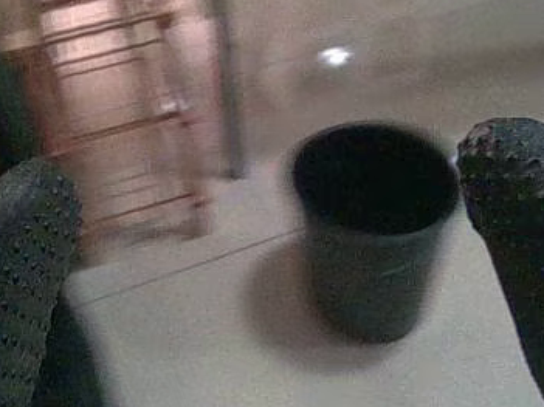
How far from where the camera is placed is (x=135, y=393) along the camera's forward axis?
922 mm

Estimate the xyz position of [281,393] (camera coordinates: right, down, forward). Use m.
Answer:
(0.012, 0.264, 0.919)

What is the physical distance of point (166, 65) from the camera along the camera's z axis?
886 mm

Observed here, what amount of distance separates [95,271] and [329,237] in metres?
0.46

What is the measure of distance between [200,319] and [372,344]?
0.26m

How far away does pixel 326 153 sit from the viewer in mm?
952

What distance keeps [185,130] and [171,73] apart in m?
0.10

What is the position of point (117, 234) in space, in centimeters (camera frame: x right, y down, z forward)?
(-27.9, 5.5, 113.6)

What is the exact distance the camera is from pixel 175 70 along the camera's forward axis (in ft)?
2.94

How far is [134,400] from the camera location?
917 millimetres

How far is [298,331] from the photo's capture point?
3.215 ft

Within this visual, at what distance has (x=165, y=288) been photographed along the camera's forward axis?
1.04 metres

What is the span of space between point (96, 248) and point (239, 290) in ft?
0.90

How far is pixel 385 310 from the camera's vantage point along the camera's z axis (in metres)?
0.91

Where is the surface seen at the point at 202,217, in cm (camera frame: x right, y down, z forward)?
(-12.1, 2.3, 110.3)

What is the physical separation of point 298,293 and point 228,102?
1.134 feet

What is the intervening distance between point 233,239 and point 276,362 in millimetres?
245

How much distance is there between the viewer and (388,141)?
0.94m
